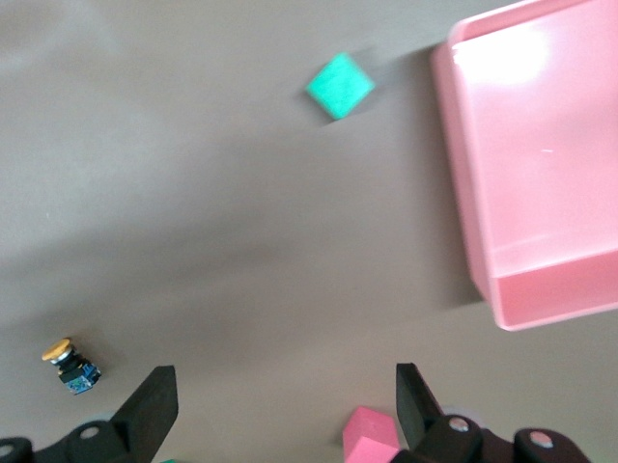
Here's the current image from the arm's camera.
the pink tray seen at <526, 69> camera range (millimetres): 412
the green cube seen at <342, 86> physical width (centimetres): 5.4
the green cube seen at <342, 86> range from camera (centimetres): 38.0
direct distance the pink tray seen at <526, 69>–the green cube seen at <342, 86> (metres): 0.213
